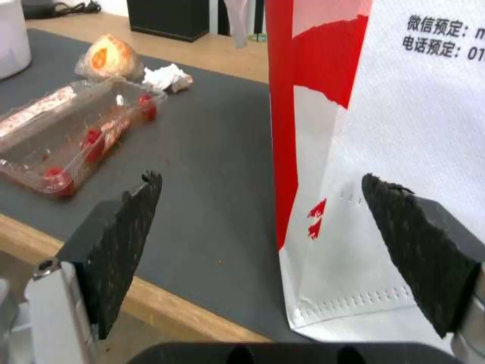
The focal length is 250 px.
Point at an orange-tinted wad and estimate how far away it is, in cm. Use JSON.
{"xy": [108, 58], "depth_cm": 44.0}
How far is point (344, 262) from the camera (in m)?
0.15
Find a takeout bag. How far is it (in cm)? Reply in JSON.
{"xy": [394, 151], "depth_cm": 12.4}
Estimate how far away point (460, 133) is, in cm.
11.2
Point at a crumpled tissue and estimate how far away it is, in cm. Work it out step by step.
Position in the image: (166, 79)
Edges: (145, 74), (192, 81)
Size in the image = √((192 − 145)² + (81 − 74)²) = 48 px
True size ≈ 8.6 cm
Distance = focal length × true size / size in the image = 250 × 8.6 / 48 = 44.8 cm
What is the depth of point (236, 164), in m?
0.33
